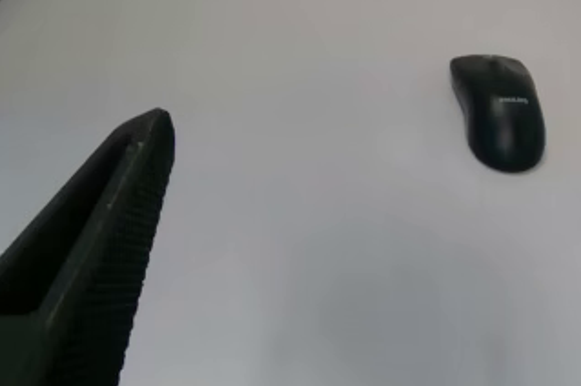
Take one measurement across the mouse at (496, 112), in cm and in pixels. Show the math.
Actual size ≈ 5.1 cm
Edges: (465, 120), (537, 102)
Apparent size = √((537 − 465)² + (120 − 102)²) = 74 px
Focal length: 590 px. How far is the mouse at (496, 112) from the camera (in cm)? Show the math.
Depth = focal length × actual size ÷ apparent size = 590 × 5.1 ÷ 74 = 40.7 cm
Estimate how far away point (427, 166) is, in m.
0.407
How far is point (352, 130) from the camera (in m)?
0.427
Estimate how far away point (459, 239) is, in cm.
36.5
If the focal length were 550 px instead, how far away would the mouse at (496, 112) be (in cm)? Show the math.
Depth = focal length × actual size ÷ apparent size = 550 × 5.1 ÷ 74 = 37.9 cm
